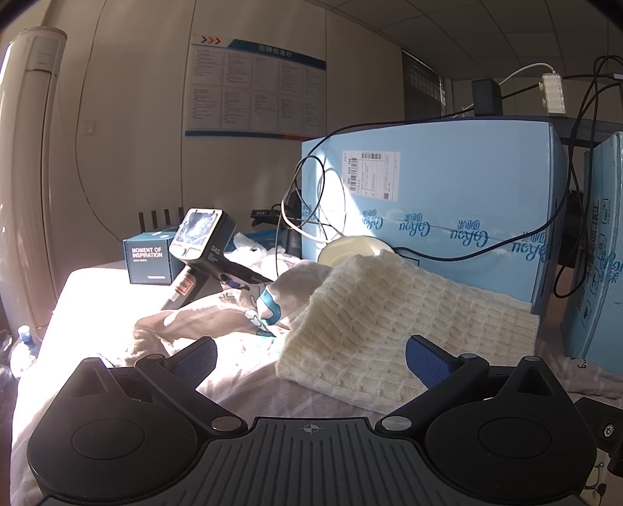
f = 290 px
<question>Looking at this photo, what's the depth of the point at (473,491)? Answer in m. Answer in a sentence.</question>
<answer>The point at (473,491) sits 0.04 metres from the camera.</answer>
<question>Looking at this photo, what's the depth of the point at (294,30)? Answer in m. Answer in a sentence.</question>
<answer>The point at (294,30) sits 1.79 metres from the camera.</answer>
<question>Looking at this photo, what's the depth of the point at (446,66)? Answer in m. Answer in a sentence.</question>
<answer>The point at (446,66) sits 2.87 metres from the camera.</answer>
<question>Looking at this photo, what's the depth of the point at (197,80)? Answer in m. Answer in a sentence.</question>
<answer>The point at (197,80) sits 1.50 metres from the camera.</answer>
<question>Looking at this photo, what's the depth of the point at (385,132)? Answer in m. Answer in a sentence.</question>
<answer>The point at (385,132) sits 0.39 metres from the camera.</answer>
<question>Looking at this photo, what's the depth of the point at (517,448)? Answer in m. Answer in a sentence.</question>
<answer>The point at (517,448) sits 0.04 metres from the camera.</answer>
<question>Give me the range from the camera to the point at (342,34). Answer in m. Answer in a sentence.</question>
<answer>The point at (342,34) appears at a camera distance of 2.07 metres.</answer>
